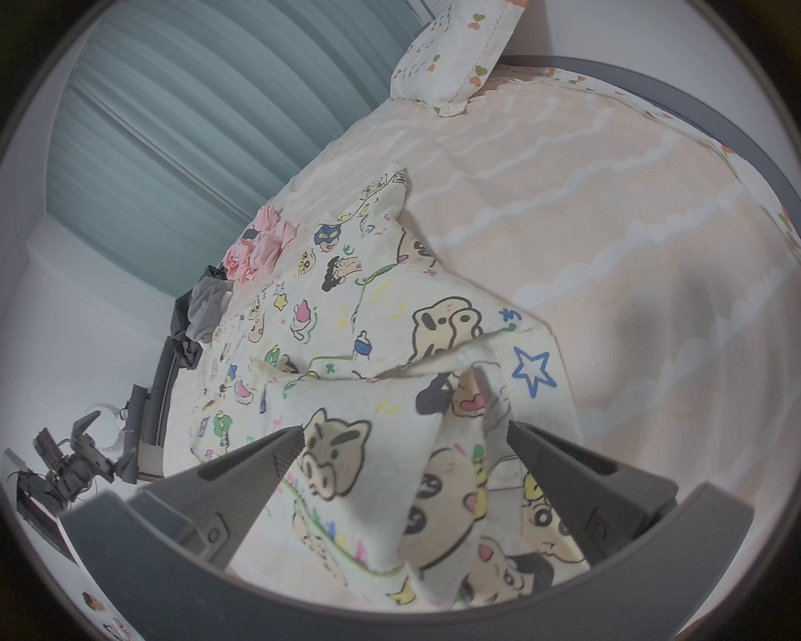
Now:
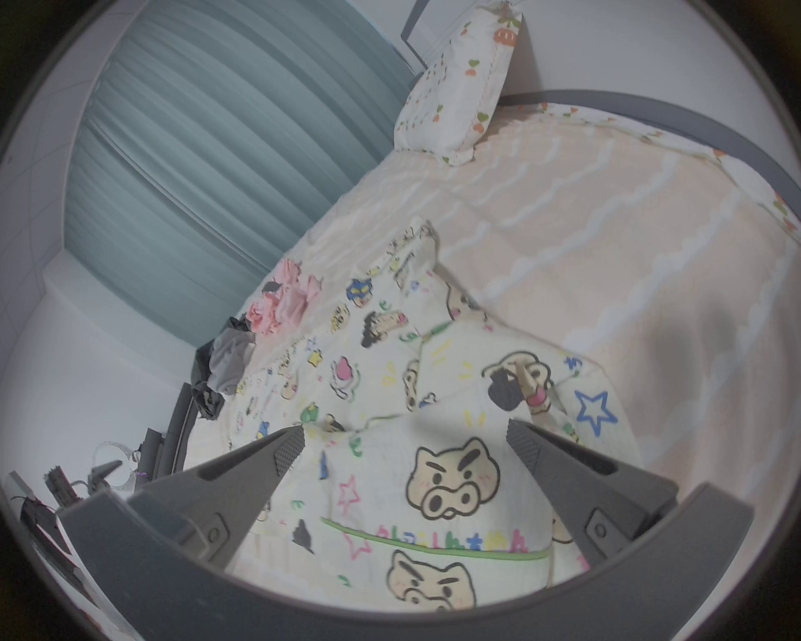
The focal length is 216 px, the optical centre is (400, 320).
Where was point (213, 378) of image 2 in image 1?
[191, 327]
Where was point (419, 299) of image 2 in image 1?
[371, 241]
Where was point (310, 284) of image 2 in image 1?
[285, 230]
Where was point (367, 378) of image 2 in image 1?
[323, 320]
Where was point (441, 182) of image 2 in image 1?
[427, 132]
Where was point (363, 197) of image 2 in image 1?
[351, 144]
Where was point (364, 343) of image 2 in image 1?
[325, 287]
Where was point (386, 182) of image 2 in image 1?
[375, 130]
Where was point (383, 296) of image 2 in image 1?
[348, 241]
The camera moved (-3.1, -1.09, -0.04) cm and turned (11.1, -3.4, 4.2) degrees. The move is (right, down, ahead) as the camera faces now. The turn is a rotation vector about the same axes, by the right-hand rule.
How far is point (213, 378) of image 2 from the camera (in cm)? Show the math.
Match in image 1: (191, 327)
Lens distortion: too large to triangulate
Depth by eye ≈ 50.9 cm
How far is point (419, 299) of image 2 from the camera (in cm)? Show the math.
Match in image 1: (371, 241)
Lens distortion: small
Without the rotation = (371, 241) rotated by (-11.1, 3.4, -4.2) degrees = (381, 288)
Parallax in x = 381 - 419 = -38 px
Pixels from centre = 381 - 400 = -19 px
Depth = (focal length × move right - pixels from centre × move ahead) / parallax = (216 × (-3.1) - (-19) × (-0.04)) / (-38) = (-669.6 - 0.76) / (-38) = -670.36 / (-38) = 17.6 cm
